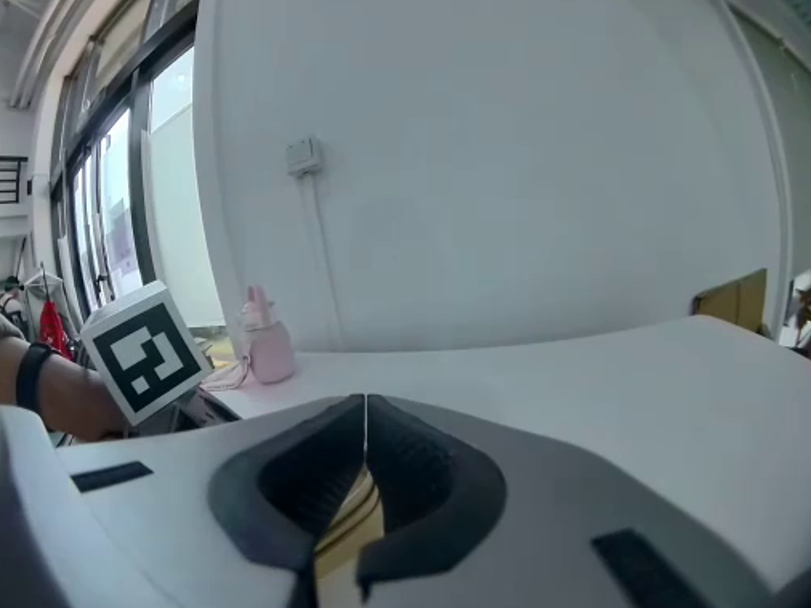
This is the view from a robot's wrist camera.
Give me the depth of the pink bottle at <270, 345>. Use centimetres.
45.4 centimetres
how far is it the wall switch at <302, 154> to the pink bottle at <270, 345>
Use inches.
17.6 inches
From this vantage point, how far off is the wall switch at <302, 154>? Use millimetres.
548 millimetres
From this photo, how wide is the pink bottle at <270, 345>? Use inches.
3.2 inches
